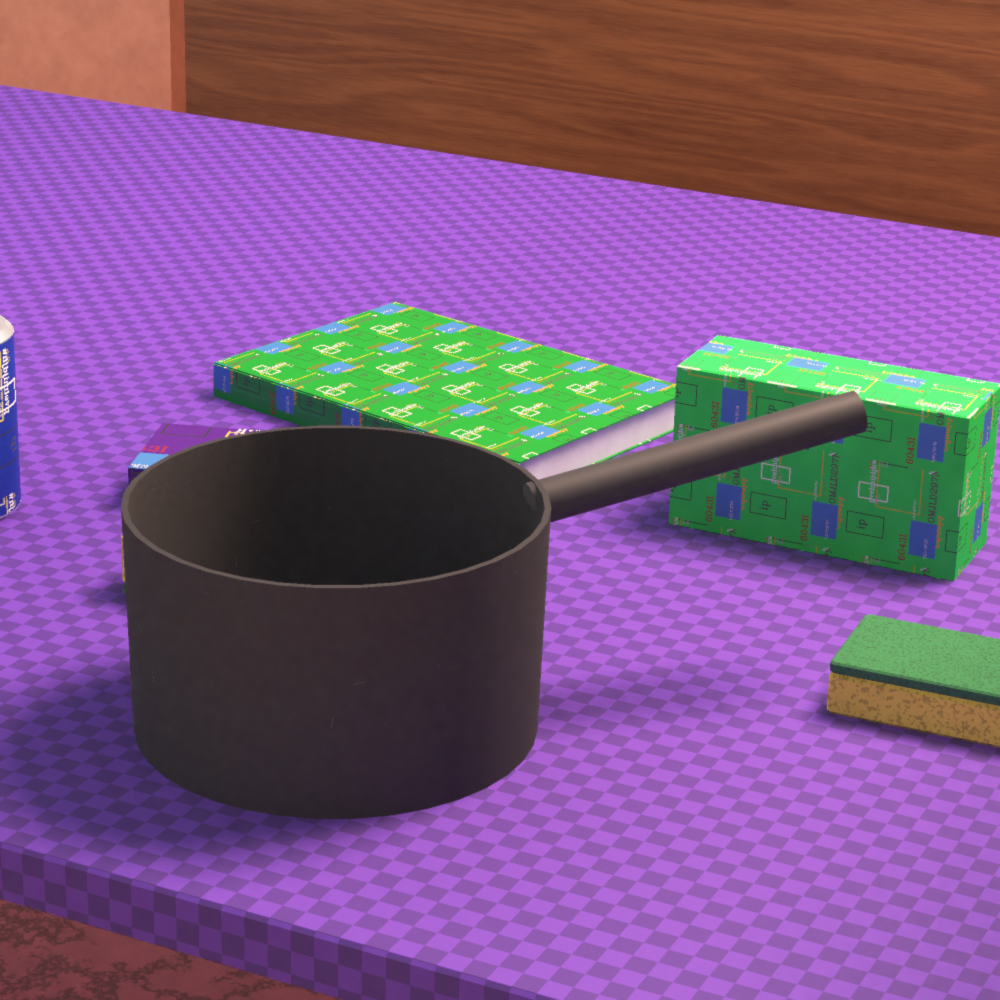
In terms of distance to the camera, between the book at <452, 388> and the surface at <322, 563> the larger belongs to the book at <452, 388>.
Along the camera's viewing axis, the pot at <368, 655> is 1.22 m out.
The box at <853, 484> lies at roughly 1.52 m from the camera.
